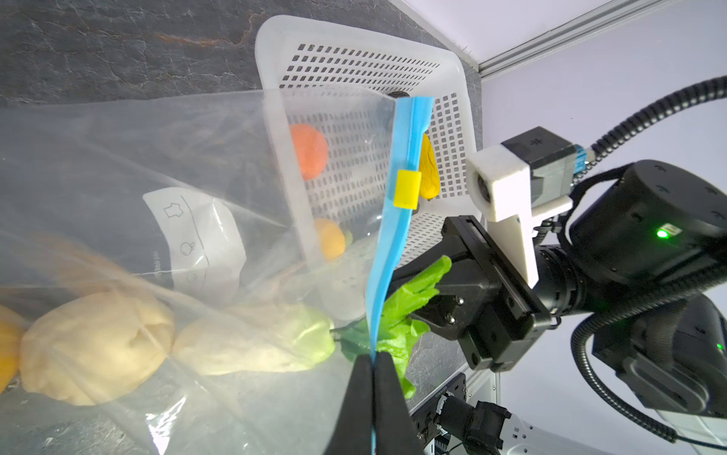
is the spot at [124, 40] behind the spot at [445, 264] depth-wise
(a) Yes
(b) No
Answer: (a) Yes
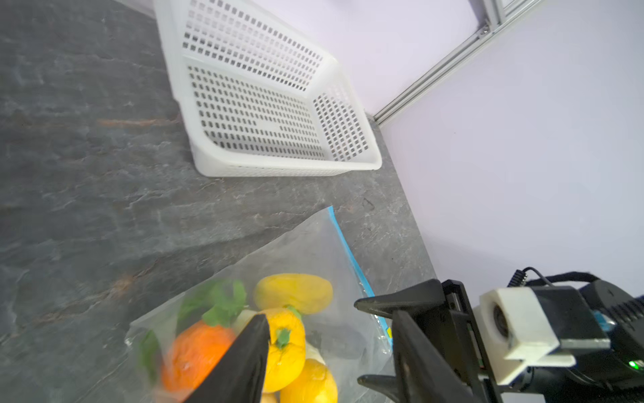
is the spot at [366, 174] behind the spot at [70, 307] depth-wise
(a) Yes
(b) No
Answer: (a) Yes
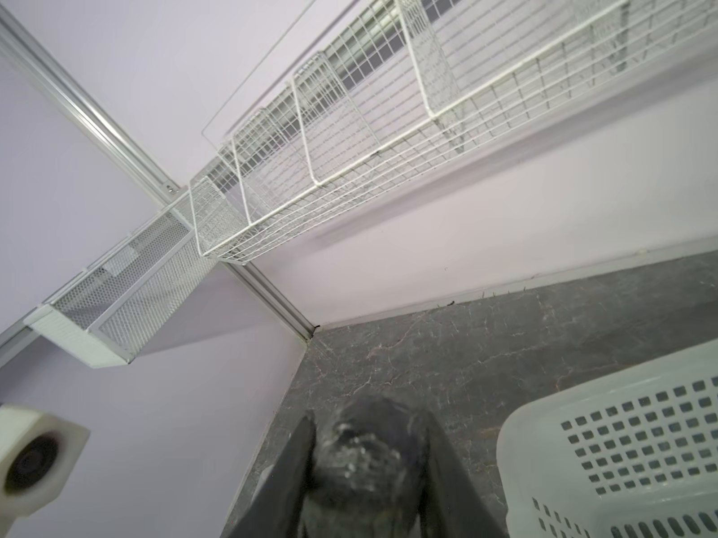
is the spot at [177, 281] behind the spot at [142, 125] depth-wise
(a) Yes
(b) No
Answer: (b) No
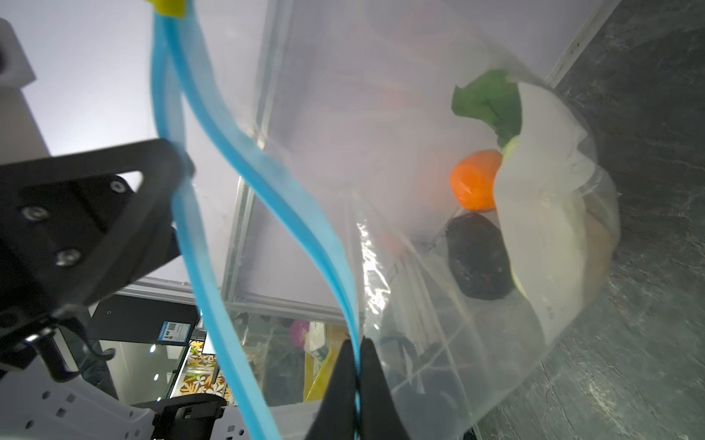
is the spot at [156, 198] behind the spot at [650, 336] depth-wise
(a) Yes
(b) No
Answer: (b) No
